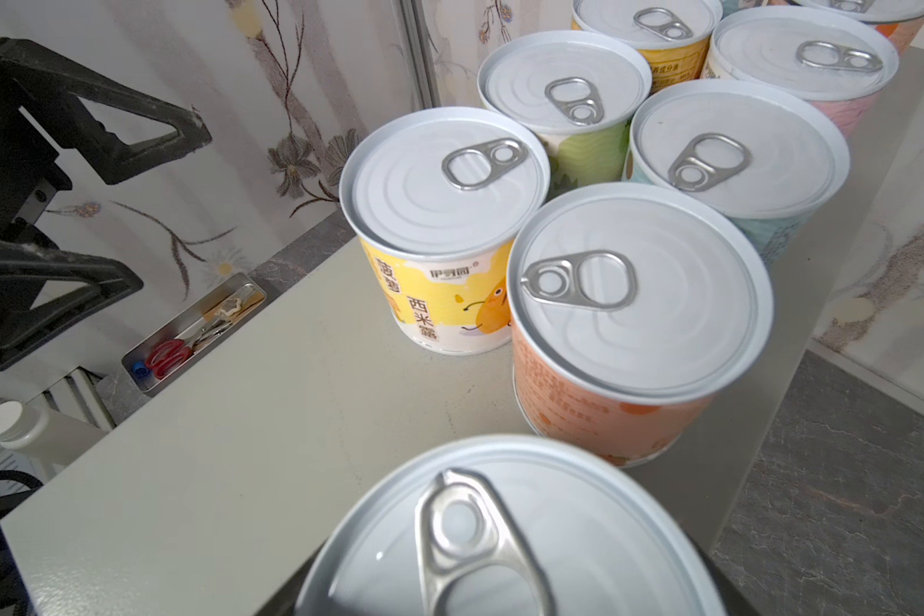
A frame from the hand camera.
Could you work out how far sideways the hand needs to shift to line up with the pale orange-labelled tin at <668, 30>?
8.1 centimeters to the right
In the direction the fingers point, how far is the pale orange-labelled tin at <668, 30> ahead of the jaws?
17.2 centimeters
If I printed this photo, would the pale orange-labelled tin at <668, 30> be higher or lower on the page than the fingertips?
higher
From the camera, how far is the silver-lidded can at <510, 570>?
7.6 centimeters
